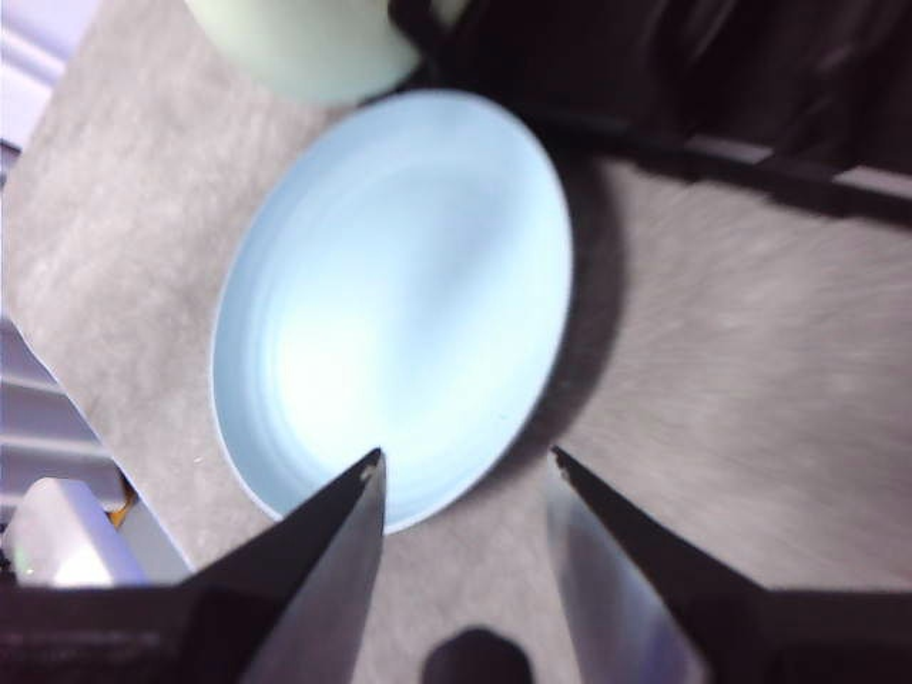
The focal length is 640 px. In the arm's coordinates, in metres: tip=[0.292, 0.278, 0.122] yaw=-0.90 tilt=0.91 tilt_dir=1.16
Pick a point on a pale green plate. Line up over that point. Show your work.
Pale green plate: pixel (307, 42)
Spot straight below the gripper: (630, 525)
Gap right in the picture ≈ -0.080 m
Gap up in the picture ≈ 0.174 m
Picture right, in the arm's axes = (cos(yaw), sin(yaw)) = (cos(-0.90), sin(-0.90)) = (0.622, -0.783)
Picture up, in the arm's axes = (-sin(yaw), cos(yaw)) = (0.783, 0.622)
Move = gap right × picture right + gap up × picture up = -0.080 × (0.622, -0.783) + 0.174 × (0.783, 0.622) = (0.086, 0.171) m
Goal = tip + move = (0.292, 0.278) + (0.086, 0.171) = (0.378, 0.449) m
Distance to move = √(0.086² + 0.171²) = 0.191 m
Already lined up (within 0.02 m)? 0.191 ≥ 0.02, so no
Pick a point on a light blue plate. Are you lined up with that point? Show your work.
Light blue plate: pixel (391, 301)
Spot straight below the gripper: (630, 525)
Gap right in the picture ≈ -0.104 m
Gap up in the picture ≈ 0.108 m
Picture right, in the arm's axes = (cos(yaw), sin(yaw)) = (cos(-0.90), sin(-0.90)) = (0.622, -0.783)
Picture up, in the arm's axes = (-sin(yaw), cos(yaw)) = (0.783, 0.622)
Move = gap right × picture right + gap up × picture up = -0.104 × (0.622, -0.783) + 0.108 × (0.783, 0.622) = (0.020, 0.149) m
Goal = tip + move = (0.292, 0.278) + (0.020, 0.149) = (0.312, 0.427) m
Distance to move = √(0.020² + 0.149²) = 0.150 m
Lined up (within 0.02 m)? 0.150 ≥ 0.02, so no
